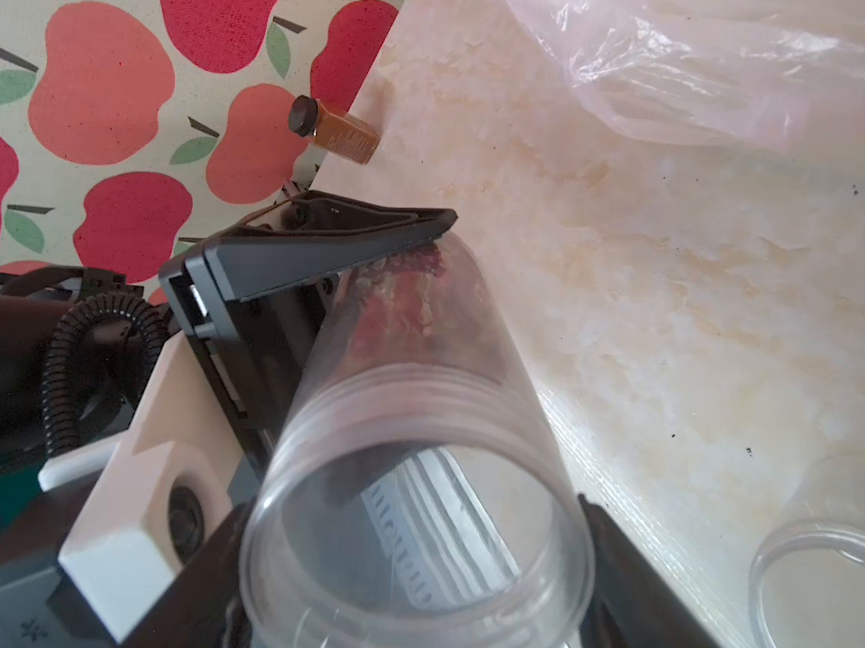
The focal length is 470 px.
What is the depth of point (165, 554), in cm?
10.0
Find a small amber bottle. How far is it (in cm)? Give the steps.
Pixel: (319, 121)
Opposite edges: (291, 109), (373, 150)
Span in pixels = √((373 − 291)² + (150 − 109)²) = 92 px
Real span ≈ 11.2 cm
Distance from the camera = focal length × real span / span in pixels = 470 × 11.2 / 92 = 57.2 cm
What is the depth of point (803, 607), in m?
0.269
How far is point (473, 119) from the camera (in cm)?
49.9
